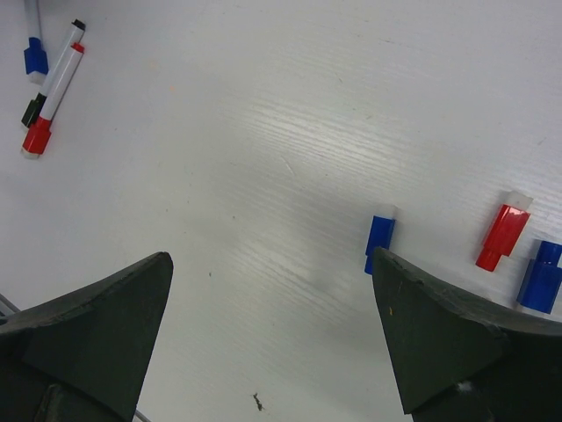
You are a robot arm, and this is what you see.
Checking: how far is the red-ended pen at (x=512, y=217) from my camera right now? around 16.3 cm
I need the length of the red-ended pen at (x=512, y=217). around 3.9 cm
